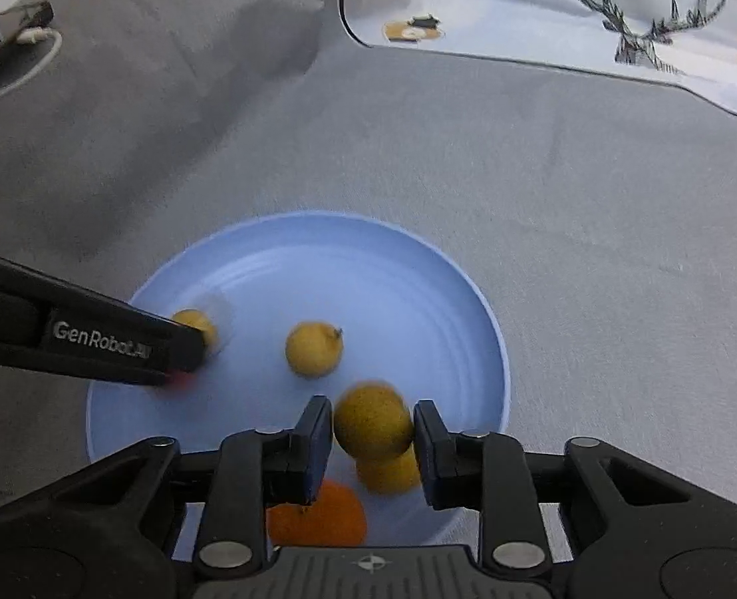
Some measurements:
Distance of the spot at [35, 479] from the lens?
Around 211 mm
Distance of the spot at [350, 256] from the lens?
Around 269 mm
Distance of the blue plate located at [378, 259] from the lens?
Around 264 mm
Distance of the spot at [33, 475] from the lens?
Around 212 mm
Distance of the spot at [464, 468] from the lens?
Around 95 mm
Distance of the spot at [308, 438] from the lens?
Around 107 mm
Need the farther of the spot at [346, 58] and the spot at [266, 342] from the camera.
The spot at [346, 58]
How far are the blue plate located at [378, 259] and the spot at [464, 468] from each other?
Around 178 mm
